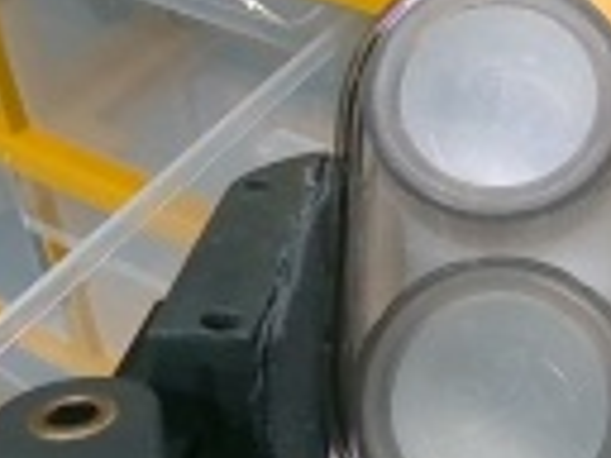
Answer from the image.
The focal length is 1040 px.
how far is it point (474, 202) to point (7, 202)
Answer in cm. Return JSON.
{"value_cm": 24.2}
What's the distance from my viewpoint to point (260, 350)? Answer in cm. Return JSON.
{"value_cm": 7.5}
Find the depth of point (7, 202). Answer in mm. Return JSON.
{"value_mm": 315}
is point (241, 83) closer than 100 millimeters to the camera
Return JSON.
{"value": false}
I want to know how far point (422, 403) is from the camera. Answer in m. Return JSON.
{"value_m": 0.097}
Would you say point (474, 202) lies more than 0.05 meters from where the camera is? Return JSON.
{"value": true}
